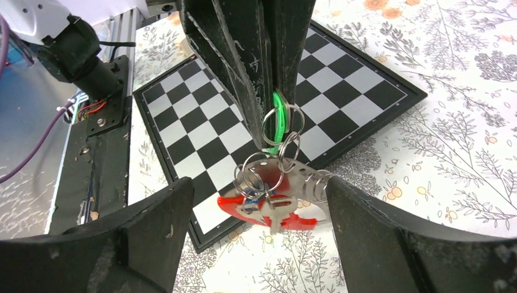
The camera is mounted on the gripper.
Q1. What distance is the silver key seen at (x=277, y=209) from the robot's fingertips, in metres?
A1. 0.034 meters.

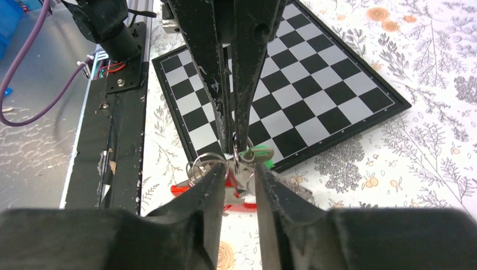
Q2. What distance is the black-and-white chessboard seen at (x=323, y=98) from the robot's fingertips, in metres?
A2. 0.264 meters.

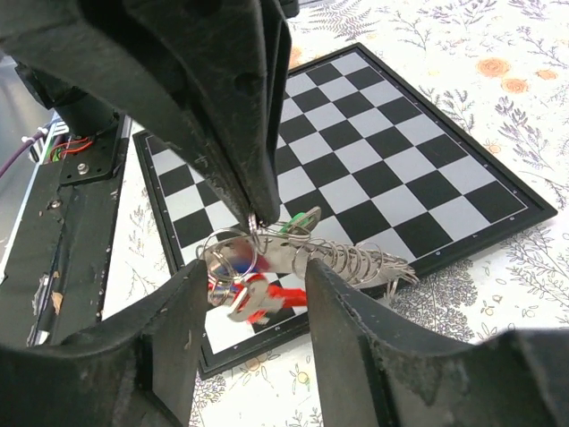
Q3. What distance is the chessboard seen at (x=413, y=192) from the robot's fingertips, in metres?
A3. 0.252 meters.

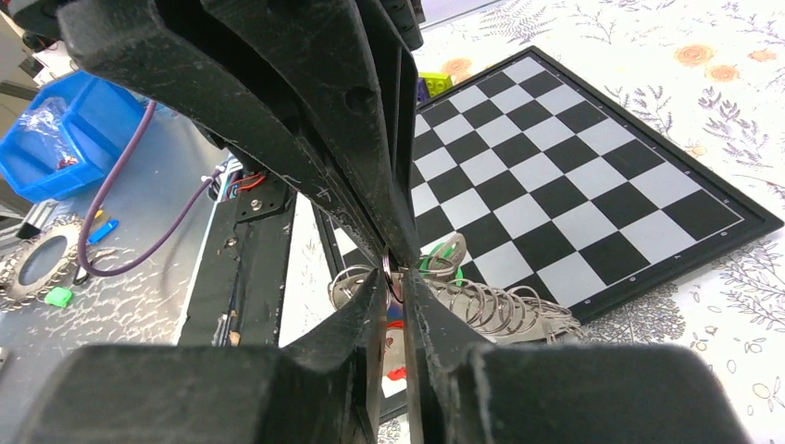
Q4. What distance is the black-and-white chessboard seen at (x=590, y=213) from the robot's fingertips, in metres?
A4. 0.237 meters.

